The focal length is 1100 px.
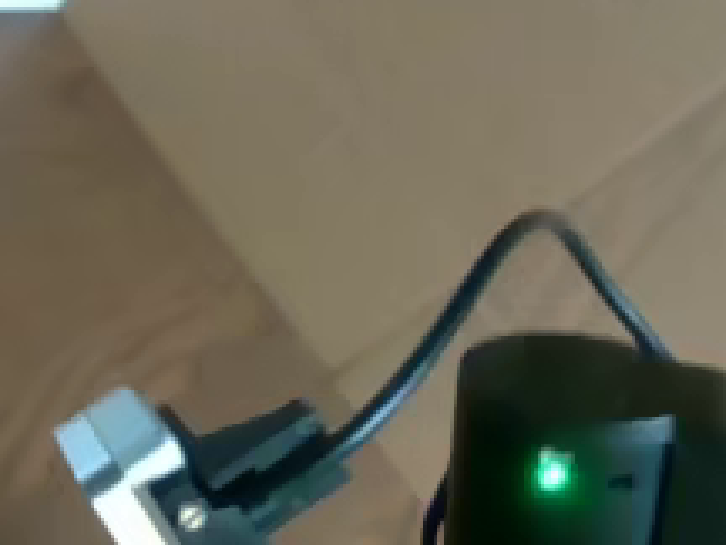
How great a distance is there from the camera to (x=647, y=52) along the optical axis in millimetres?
783

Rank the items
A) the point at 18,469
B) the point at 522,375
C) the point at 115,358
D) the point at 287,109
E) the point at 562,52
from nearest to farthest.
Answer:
1. the point at 522,375
2. the point at 18,469
3. the point at 115,358
4. the point at 562,52
5. the point at 287,109

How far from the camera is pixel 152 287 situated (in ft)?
2.720

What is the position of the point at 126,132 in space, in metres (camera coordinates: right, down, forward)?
(-0.209, -0.122, 0.942)

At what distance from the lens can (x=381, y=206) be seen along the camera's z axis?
0.883 meters

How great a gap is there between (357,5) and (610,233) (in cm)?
25.4

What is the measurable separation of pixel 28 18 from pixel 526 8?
42.4 centimetres

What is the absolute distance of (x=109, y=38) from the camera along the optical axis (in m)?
0.935

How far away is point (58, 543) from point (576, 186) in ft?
1.472

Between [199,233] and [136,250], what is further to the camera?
[199,233]

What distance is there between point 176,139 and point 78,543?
422 mm

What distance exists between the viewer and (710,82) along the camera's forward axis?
77.4 cm

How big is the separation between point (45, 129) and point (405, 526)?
17.00 inches

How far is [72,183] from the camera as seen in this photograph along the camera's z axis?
828 millimetres

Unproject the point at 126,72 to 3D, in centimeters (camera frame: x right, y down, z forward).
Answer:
(-20.8, -17.4, 93.8)

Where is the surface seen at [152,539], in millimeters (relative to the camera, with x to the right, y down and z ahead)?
(-46, 57, 230)

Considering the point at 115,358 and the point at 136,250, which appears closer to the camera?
the point at 115,358

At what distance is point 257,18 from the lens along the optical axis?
34.59 inches

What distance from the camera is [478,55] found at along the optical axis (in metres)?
0.822

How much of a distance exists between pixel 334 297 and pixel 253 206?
0.102m

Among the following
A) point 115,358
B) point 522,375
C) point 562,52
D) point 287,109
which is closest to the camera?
point 522,375

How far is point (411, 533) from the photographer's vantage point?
903 mm
